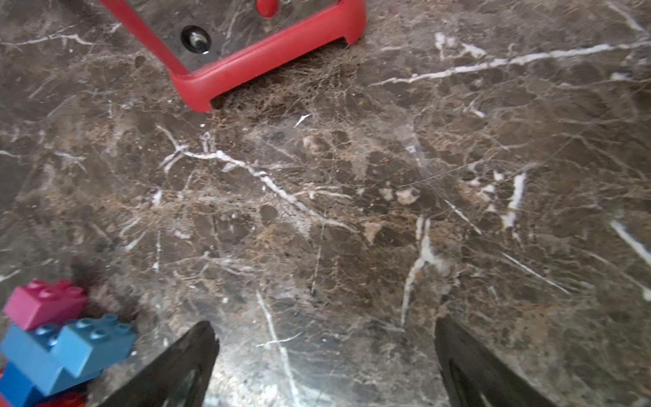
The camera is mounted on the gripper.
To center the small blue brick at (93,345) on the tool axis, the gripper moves 16.3 centimeters left and 6.8 centimeters down.
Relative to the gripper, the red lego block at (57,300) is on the left.
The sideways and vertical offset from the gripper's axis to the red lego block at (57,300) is 22.0 centimeters left and 6.3 centimeters down.
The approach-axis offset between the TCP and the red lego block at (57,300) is 6.9 centimeters.
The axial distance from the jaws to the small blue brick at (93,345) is 3.8 centimeters.
